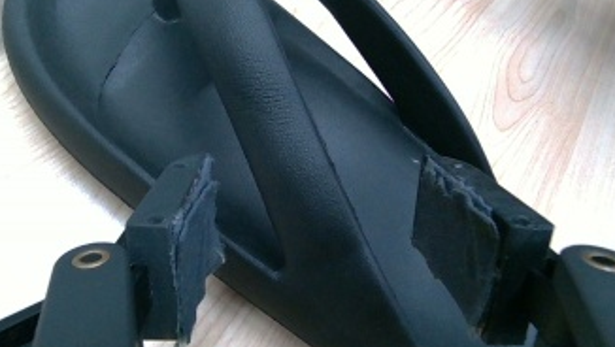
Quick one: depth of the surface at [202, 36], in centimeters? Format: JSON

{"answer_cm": 13}

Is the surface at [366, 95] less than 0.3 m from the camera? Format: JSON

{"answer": true}

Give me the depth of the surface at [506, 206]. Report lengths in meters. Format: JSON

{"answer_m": 0.08}

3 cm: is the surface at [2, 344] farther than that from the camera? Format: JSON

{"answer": true}

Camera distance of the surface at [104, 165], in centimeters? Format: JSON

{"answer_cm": 13}

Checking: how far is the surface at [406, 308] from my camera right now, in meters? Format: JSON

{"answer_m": 0.14}

